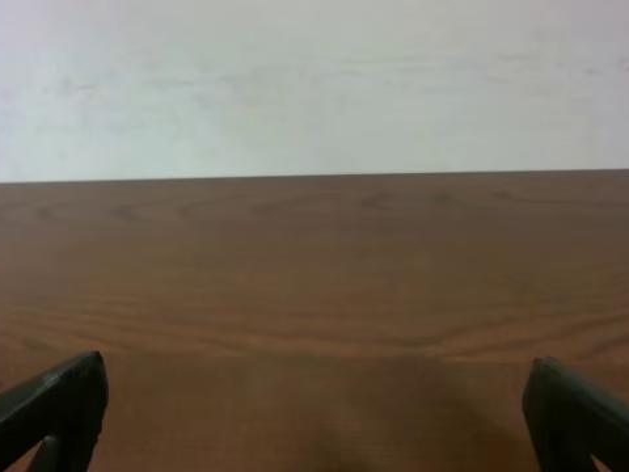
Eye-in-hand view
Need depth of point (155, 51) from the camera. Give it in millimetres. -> 546 millimetres
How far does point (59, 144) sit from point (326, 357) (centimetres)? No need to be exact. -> 54 centimetres
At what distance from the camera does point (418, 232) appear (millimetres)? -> 463 millimetres
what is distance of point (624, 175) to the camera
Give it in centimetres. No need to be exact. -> 55 centimetres
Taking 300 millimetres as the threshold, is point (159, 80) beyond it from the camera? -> yes
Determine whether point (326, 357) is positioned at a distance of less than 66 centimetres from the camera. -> yes
